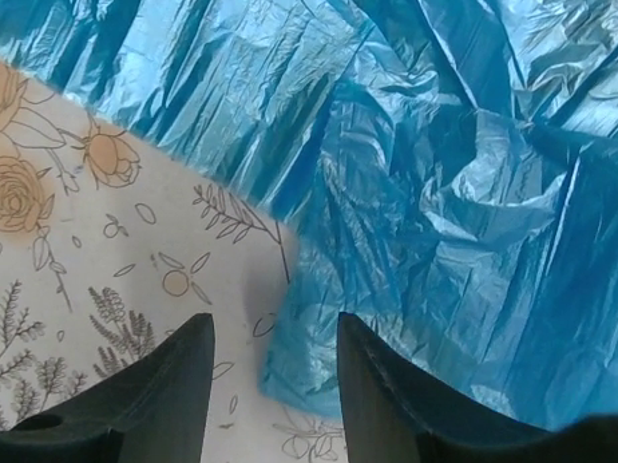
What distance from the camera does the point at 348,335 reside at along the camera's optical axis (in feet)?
0.427

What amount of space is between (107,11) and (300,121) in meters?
0.069

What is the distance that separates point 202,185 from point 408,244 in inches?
2.71

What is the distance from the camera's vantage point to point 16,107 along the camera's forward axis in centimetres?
17.0

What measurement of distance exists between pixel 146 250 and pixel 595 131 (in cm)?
14.5

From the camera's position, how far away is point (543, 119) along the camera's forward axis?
0.524ft

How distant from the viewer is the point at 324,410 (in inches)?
7.21

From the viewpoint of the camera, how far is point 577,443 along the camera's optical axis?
0.120 ft

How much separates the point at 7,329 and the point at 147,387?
127 mm

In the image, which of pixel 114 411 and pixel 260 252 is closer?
pixel 114 411

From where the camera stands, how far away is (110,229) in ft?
0.576

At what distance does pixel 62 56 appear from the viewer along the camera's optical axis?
6.46 inches

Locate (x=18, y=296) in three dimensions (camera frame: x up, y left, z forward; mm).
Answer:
(-23, 105, 182)

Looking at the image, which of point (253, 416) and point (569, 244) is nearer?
point (569, 244)

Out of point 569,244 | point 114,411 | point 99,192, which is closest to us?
point 114,411

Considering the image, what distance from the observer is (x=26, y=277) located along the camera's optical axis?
0.180m

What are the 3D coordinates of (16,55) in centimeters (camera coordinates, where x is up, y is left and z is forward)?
(5.6, 9.3, 16.4)

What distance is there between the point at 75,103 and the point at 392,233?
0.361 feet

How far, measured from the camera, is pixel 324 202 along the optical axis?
6.56 inches

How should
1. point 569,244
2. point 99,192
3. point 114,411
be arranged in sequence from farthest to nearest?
point 99,192 → point 569,244 → point 114,411

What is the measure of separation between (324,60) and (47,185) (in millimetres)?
101

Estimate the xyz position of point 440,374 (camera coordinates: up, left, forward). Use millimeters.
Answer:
(-48, -44, 176)
